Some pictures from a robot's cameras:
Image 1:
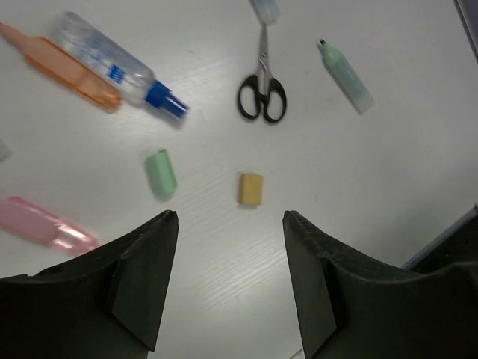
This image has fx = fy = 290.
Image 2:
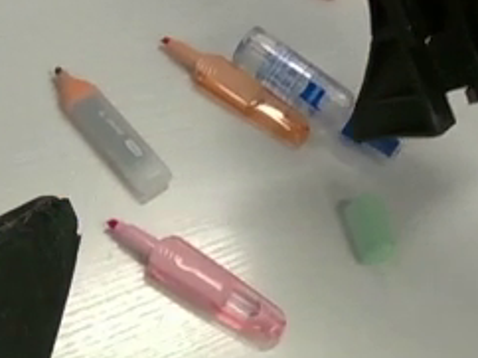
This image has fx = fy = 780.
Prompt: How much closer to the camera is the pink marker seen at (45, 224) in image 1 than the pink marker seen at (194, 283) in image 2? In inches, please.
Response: 7.1 inches

